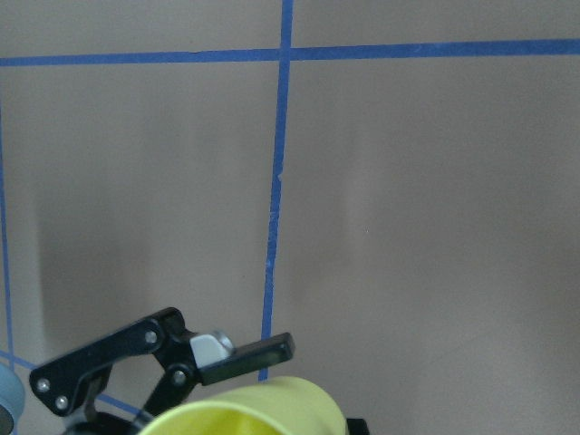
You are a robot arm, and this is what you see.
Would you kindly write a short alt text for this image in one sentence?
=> A black robot gripper beside a pale yellow rounded object above a grey surface with blue tape lines.
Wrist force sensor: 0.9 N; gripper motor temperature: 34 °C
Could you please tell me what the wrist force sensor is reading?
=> It reads 0.9 N.
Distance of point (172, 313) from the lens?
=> about 234 mm
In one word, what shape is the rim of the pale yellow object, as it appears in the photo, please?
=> Oval
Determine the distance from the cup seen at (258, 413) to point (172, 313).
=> about 99 mm
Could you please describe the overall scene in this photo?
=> The camera looks down on a plain grey-brown surface marked with crossing lines of blue tape. Black mechanical gripper parts reach in from the lower left, next to a pale yellow, rounded object at the bottom edge. Part of a grey-blue rounded object is also visible in the lower left corner, and most of the surface is empty.
